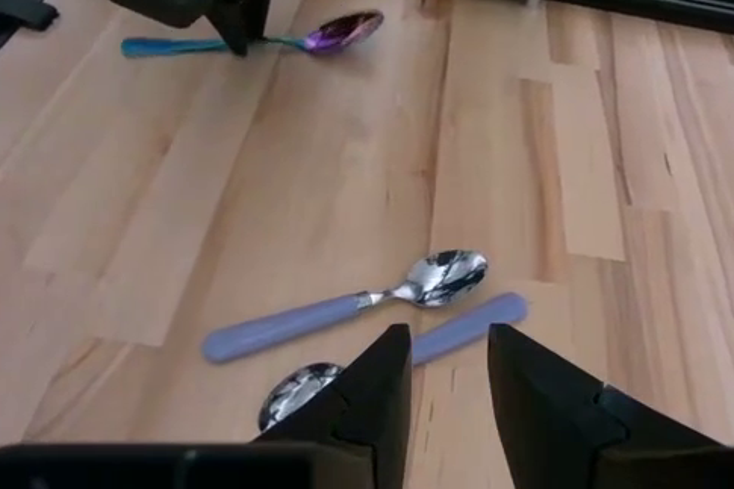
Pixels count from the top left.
fingertip-to-iridescent spoon at pixel column 347, row 29 lateral offset (cm; count left as positive): +6.3
the teal handle at pixel column 138, row 47 sideways correction (cm; use signs: + is left): +22.7
the teal handle at pixel column 138, row 47 forward offset from fingertips along the gripper's axis (cm): 32.5
